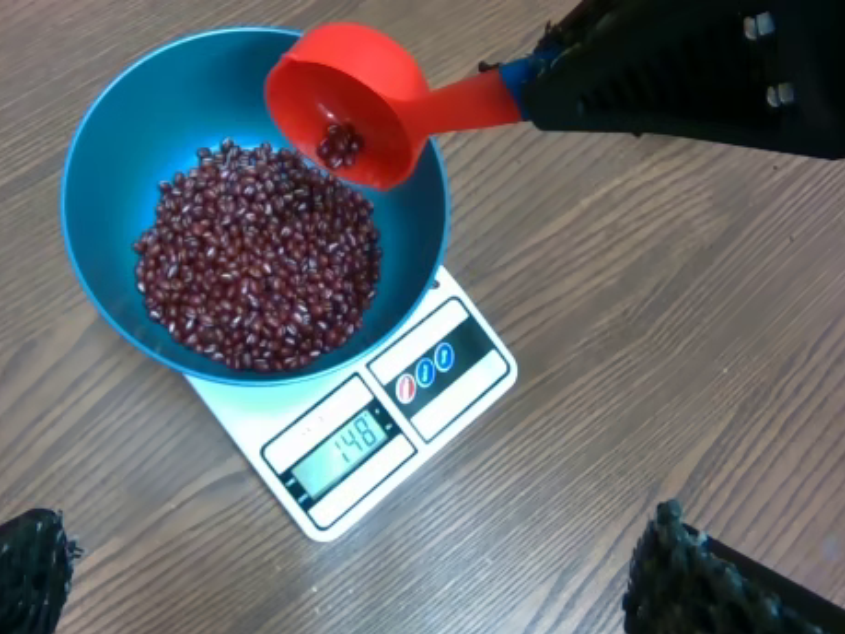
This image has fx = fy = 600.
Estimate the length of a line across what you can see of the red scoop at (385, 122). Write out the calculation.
Real size ≈ 5.5 cm
Edge pixels: (365, 183), (408, 53)
Size in the image = √((408 − 365)² + (183 − 53)²) = 137 px
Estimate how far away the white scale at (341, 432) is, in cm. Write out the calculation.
Real size ≈ 15.1 cm
Edge pixels: (252, 465), (470, 302)
Size in the image = √((470 − 252)² + (465 − 302)²) = 272 px
Depth = focal length × real size ÷ size in the image = 600 × 15.1 ÷ 272 = 33.3 cm
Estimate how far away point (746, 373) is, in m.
0.380
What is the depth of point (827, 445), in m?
0.376
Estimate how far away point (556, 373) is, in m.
0.365
